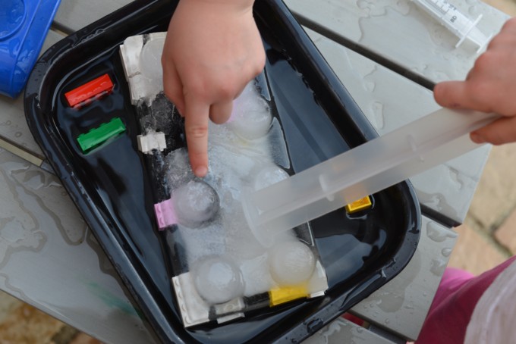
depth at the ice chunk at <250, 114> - 19.7 inches.
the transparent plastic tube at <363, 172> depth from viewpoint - 17.0 inches.
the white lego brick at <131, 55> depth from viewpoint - 19.5 inches.
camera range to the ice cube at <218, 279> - 18.6 inches.
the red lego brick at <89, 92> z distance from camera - 19.6 inches.
